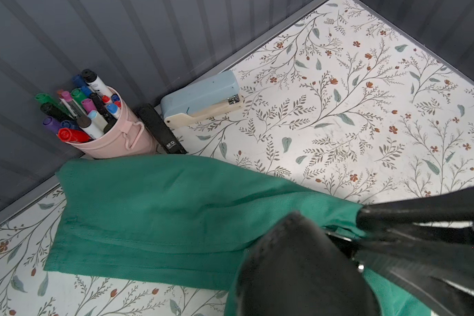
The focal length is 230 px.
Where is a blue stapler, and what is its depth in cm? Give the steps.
Pixel: (210, 97)
Opposite edges: (162, 113), (239, 87)
Span in the image = √((239 − 162)² + (113 − 87)²) = 81 px
Real span ≈ 14.3 cm
Distance = focal length × real span ÷ span in the image = 230 × 14.3 ÷ 81 = 40.6 cm
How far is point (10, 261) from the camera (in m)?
0.36
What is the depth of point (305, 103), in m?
0.47
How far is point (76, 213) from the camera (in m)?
0.36
